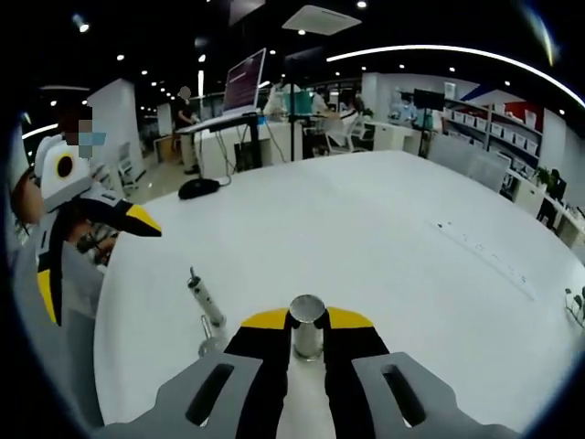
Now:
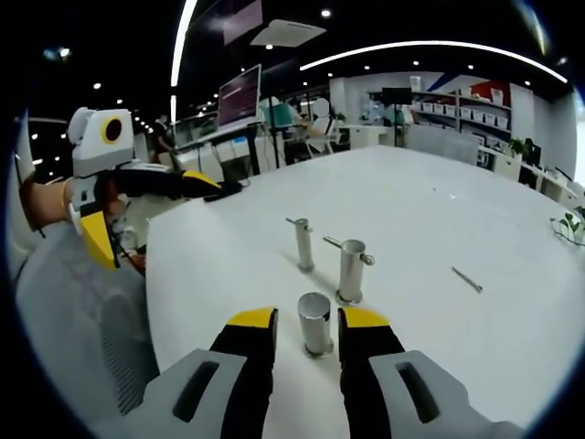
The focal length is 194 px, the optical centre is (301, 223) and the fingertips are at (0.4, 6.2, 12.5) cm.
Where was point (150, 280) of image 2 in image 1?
[107, 279]
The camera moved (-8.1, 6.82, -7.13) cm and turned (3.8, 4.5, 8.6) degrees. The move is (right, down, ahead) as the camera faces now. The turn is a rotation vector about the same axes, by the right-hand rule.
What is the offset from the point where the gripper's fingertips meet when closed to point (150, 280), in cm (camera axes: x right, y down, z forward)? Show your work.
Match in image 1: (107, 279)
Lens distortion: too large to triangulate
Depth by eye: about 21.1 cm
Right of the camera: about -22.2 cm
Down from the camera: about 8.4 cm
From the fingertips = (right, down, depth) - fingertips = (-22.2, 8.4, 21.1) - (0.4, 6.2, 12.5) = (-22.6, 2.2, 8.6) cm
Between the fingers? no
